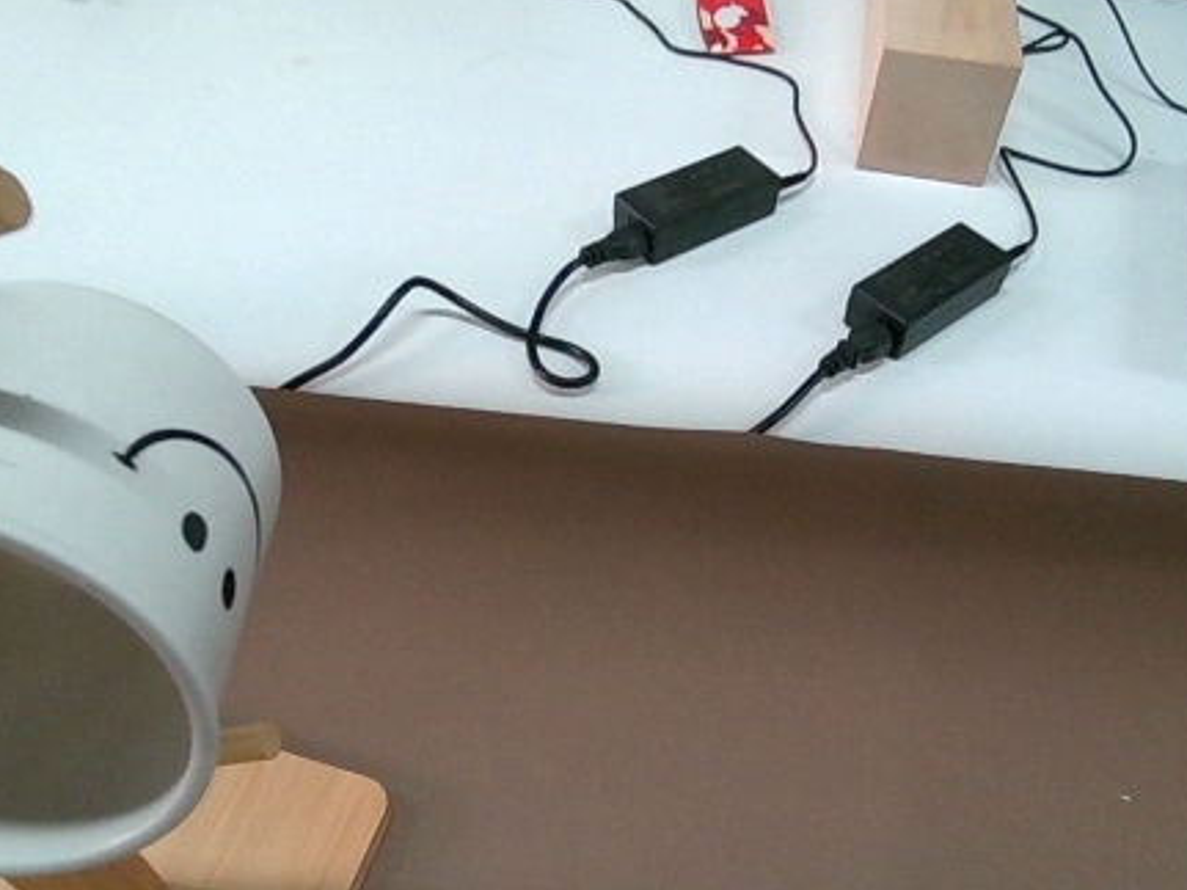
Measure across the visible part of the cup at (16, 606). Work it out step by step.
Actual size ≈ 11.7 cm
Endpoints: (16, 285), (16, 874)
Apparent size = 874 − 285 = 589 px
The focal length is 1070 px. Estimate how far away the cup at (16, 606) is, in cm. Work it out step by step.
Distance = focal length × actual size ÷ apparent size = 1070 × 11.7 ÷ 589 = 21.3 cm
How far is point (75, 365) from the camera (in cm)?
20.0
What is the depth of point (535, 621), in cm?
50.6
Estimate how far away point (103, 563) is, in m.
0.172
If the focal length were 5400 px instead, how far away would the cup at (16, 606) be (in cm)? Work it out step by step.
Distance = focal length × actual size ÷ apparent size = 5400 × 11.7 ÷ 589 = 107.3 cm
